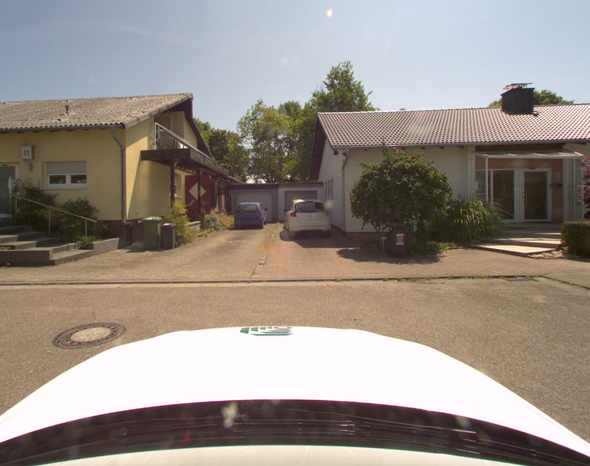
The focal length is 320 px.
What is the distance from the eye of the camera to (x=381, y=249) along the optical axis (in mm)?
10004

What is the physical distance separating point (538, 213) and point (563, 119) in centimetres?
513

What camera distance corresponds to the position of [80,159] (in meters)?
10.4

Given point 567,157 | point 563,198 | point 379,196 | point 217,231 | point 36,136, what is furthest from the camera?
point 217,231

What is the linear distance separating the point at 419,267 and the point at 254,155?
48.7m

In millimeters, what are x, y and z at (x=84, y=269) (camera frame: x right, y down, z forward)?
(-4927, 845, 7068)

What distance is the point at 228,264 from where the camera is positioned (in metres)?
8.10

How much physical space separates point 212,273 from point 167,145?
30.0 ft

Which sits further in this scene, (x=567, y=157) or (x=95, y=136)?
(x=567, y=157)

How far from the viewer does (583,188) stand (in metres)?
11.4

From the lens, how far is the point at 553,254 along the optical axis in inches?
371

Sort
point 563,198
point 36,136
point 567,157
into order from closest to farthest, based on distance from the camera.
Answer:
point 36,136 < point 567,157 < point 563,198

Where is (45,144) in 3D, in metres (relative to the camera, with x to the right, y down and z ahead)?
(-8.91, -3.10, 10.31)

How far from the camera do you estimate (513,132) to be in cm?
1329

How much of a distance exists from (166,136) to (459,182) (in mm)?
12381

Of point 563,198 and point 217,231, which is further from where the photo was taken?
point 217,231

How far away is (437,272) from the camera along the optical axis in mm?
7336

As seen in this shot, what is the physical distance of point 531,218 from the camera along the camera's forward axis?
44.3ft

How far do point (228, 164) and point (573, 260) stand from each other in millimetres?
47106

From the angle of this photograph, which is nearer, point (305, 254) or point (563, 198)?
point (305, 254)

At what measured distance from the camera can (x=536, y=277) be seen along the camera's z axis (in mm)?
7267

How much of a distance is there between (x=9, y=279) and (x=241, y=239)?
788 centimetres

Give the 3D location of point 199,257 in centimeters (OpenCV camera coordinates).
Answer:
(-275, 69, 895)
